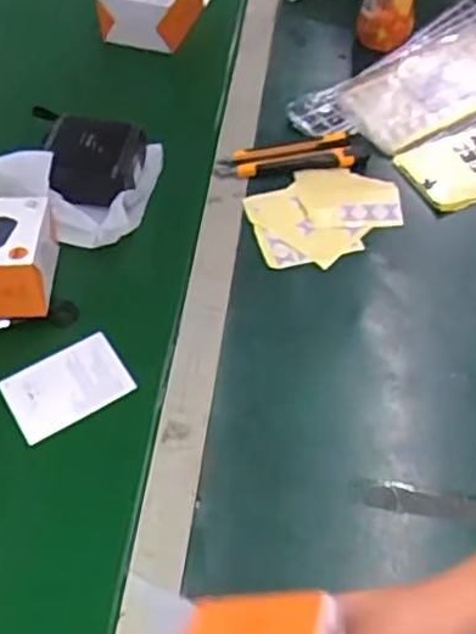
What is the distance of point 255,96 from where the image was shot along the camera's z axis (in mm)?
891

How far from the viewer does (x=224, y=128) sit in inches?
35.81

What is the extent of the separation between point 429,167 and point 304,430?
1.100 ft

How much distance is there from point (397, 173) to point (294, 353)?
0.251m

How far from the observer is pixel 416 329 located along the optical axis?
2.102ft

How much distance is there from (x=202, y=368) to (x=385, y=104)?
0.386 metres

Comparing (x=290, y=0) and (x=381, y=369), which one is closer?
(x=381, y=369)

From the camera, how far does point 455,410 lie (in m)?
0.592

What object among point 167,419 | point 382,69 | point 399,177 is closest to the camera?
point 167,419

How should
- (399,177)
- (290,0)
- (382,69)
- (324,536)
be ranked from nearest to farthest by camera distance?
1. (324,536)
2. (399,177)
3. (382,69)
4. (290,0)

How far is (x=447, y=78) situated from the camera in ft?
2.681

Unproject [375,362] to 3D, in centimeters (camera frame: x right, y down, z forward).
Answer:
(11.8, 3.9, 61.7)

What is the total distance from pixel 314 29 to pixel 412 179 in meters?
0.279

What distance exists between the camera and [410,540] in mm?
523

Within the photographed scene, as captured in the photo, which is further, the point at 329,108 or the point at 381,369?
the point at 329,108

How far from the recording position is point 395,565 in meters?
0.514

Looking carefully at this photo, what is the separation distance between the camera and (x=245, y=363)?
0.615m

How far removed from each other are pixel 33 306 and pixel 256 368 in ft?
0.665

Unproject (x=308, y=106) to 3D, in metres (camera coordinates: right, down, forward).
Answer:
(0.079, -0.236, 0.804)

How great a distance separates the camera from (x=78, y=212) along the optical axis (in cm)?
70.2

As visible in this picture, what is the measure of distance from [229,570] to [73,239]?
35.2 centimetres

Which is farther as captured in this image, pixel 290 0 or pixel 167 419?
pixel 290 0

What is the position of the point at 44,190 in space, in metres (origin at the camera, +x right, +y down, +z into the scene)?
(-0.185, -0.121, 0.679)
